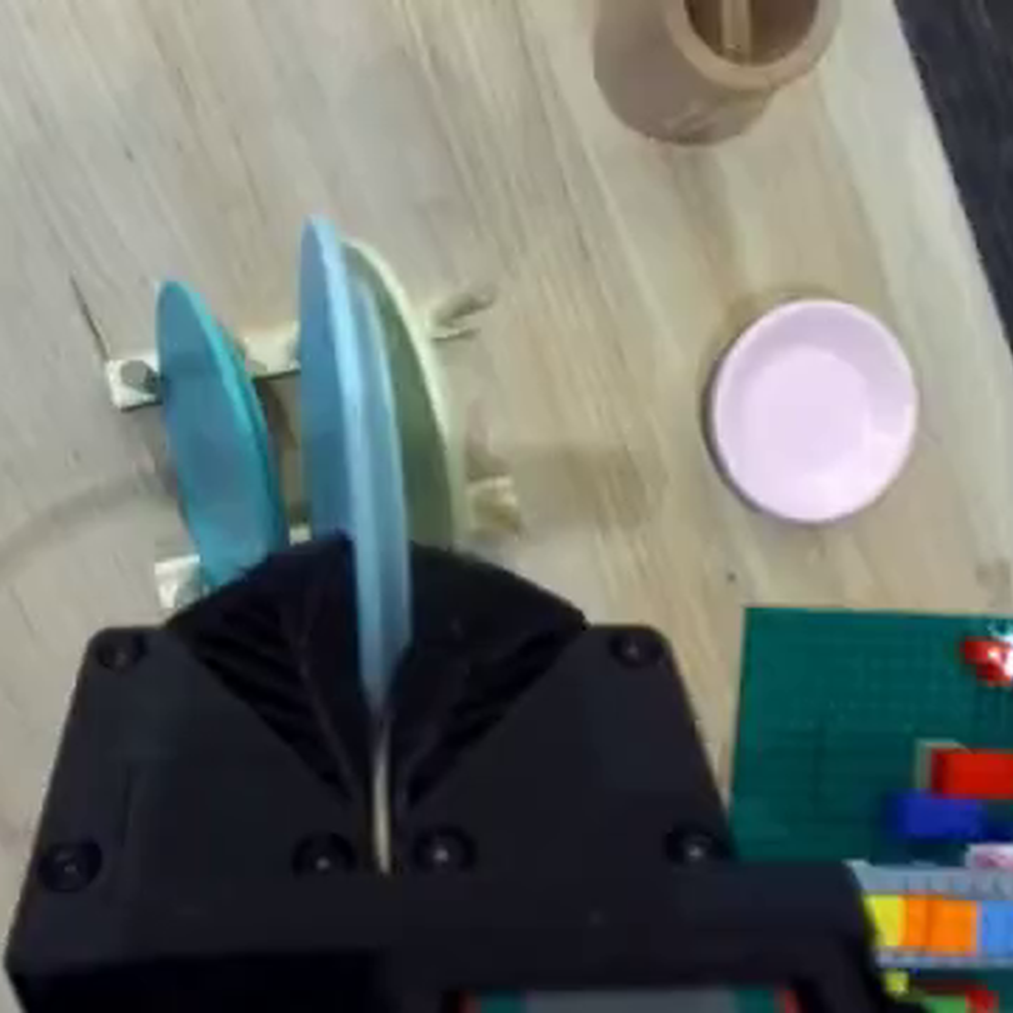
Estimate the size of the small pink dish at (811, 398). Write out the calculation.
Physical size ≈ 7.9 cm
Edges: (813, 302), (813, 521)
Apparent size = 521 - 302 = 219 px
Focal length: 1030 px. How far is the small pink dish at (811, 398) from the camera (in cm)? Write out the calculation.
Distance = focal length · physical size / apparent size = 1030 · 7.9 / 219 = 37.2 cm
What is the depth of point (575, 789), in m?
0.122
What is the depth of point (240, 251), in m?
0.351
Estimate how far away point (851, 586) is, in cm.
39.4
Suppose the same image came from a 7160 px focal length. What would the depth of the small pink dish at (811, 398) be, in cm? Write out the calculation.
Distance = focal length · physical size / apparent size = 7160 · 7.9 / 219 = 258.3 cm
